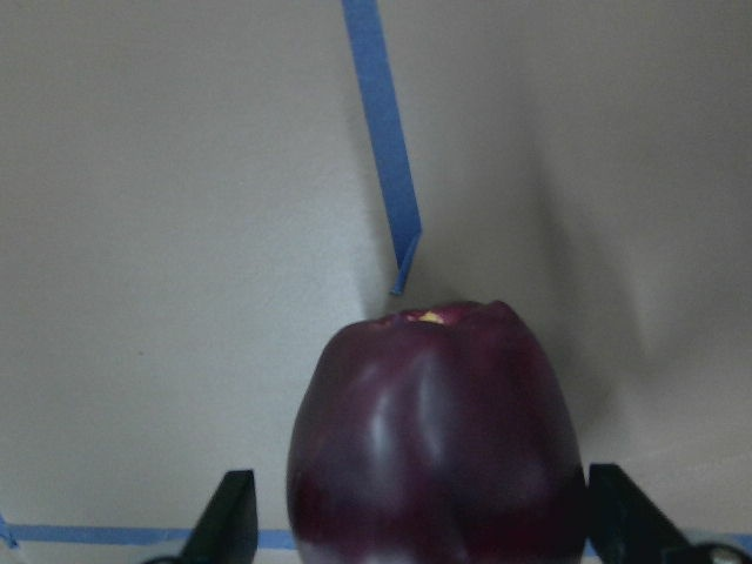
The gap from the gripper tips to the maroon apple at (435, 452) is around 4.1 centimeters.
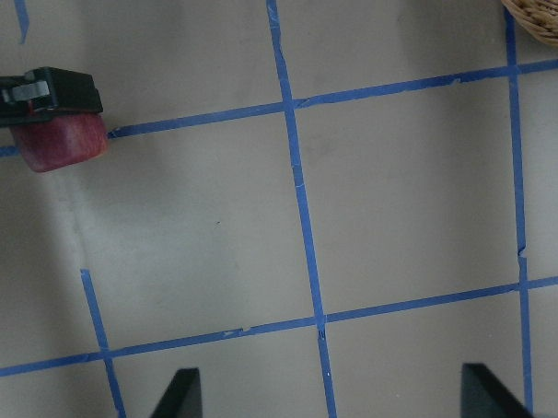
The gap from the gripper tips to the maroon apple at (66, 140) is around 31.0 centimeters.
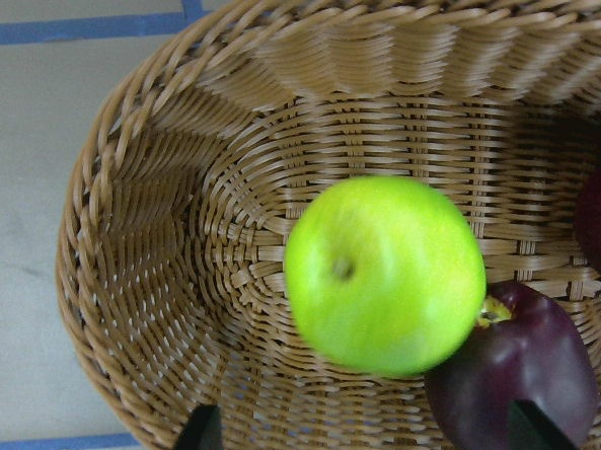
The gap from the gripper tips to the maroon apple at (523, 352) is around 8.4 centimeters.
